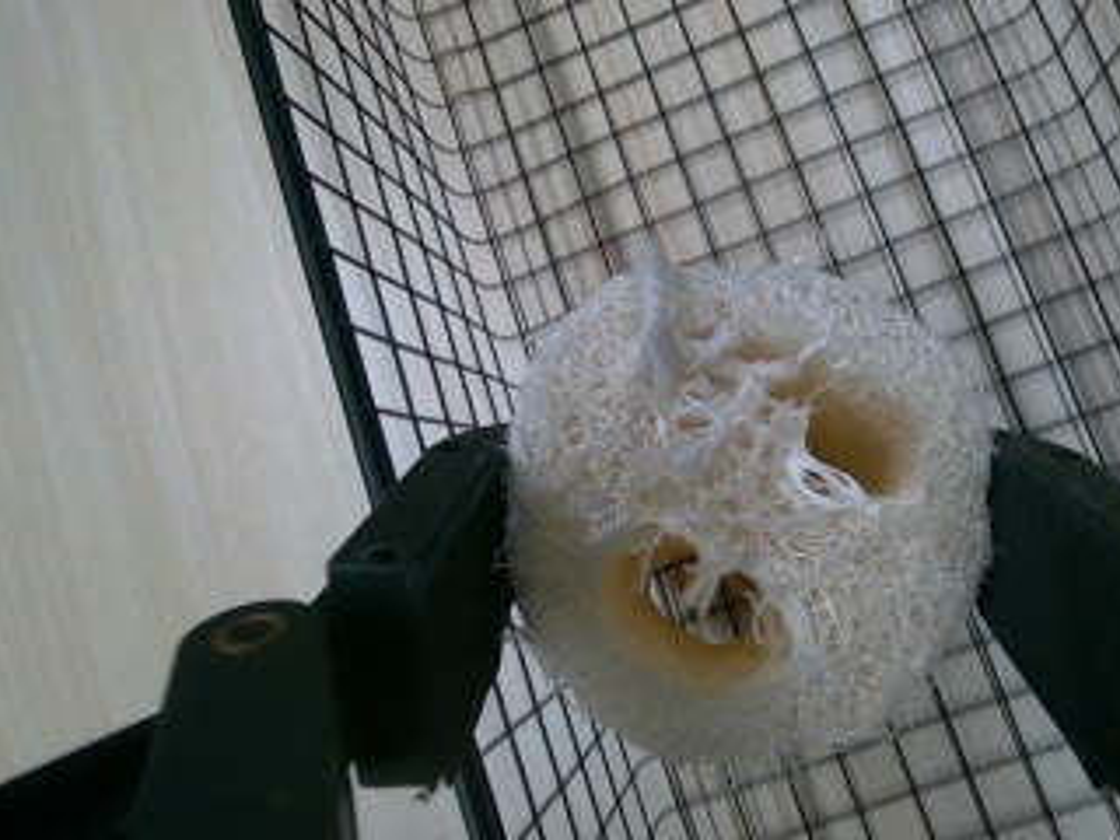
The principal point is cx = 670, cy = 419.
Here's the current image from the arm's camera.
> Report x, y, z in cm for the loofah, relative to the camera, with axes x right, y up, z backward.
(0.8, -0.3, -7.6)
